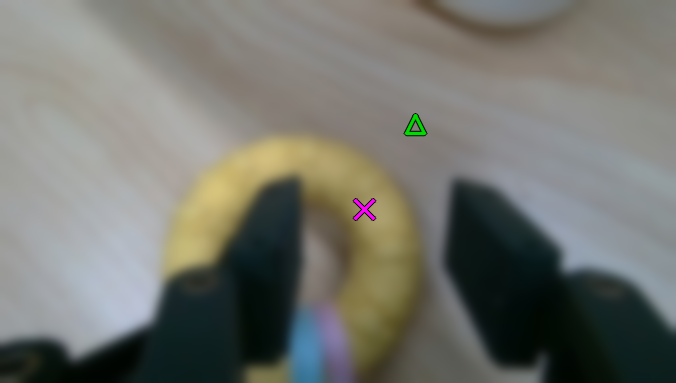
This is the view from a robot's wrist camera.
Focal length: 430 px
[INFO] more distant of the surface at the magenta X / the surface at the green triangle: surface at the green triangle
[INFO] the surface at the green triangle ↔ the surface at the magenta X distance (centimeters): 4.4
